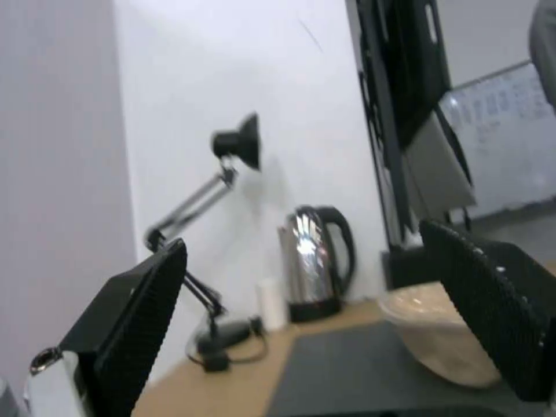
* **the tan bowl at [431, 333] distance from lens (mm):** 299
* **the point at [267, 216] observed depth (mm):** 927
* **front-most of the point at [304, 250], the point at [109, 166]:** point at [304, 250]
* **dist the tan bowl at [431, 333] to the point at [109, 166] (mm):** 1039
